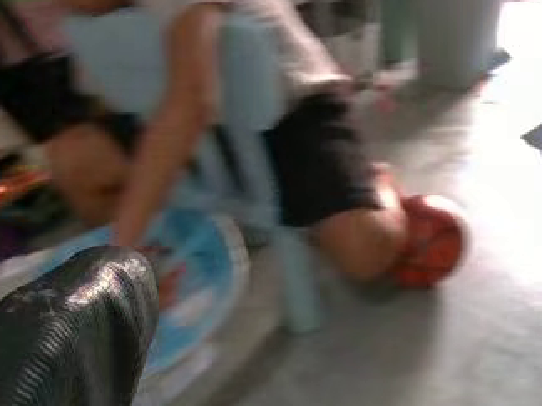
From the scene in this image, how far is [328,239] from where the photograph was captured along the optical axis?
1.051 meters

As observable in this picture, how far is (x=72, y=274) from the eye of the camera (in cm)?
8.7

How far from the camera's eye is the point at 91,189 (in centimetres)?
112.4

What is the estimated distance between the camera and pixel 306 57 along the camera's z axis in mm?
1108

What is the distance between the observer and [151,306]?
10.5 cm

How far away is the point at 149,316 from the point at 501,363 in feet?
3.639

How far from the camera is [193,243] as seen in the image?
0.924m

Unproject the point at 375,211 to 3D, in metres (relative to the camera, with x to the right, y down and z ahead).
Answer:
(0.160, 0.013, 1.034)

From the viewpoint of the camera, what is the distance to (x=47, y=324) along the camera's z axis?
0.073 m

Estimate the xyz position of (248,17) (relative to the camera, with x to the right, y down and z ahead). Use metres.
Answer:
(-0.029, -0.246, 0.927)

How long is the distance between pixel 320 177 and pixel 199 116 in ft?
0.835

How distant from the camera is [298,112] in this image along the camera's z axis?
1100 millimetres

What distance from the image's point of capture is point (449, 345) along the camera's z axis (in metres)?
1.155

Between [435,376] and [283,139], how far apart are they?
462 mm

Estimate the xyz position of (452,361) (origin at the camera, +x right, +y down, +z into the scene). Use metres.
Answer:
(0.308, 0.270, 1.123)
